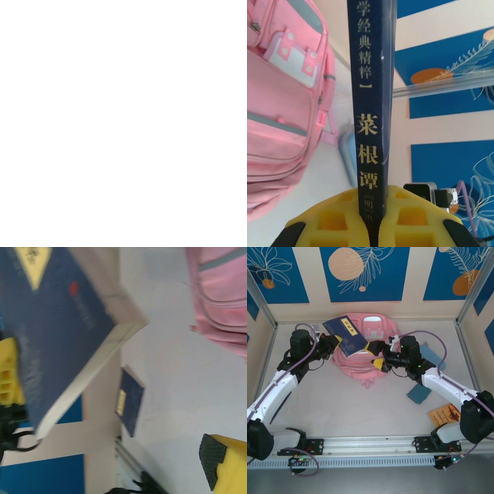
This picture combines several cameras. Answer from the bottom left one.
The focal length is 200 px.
[request] For alignment with the navy book at [53, 339], how should the TCP move sideways and vertically in the tool frame? Reply in plain English.
[reply] 2.8 cm to the left and 3.5 cm up should do it.
[request] Along the approach axis only, how far from the fingertips to the navy book at [53, 339]? Reply in plain English.
[reply] Around 4.5 cm to go.
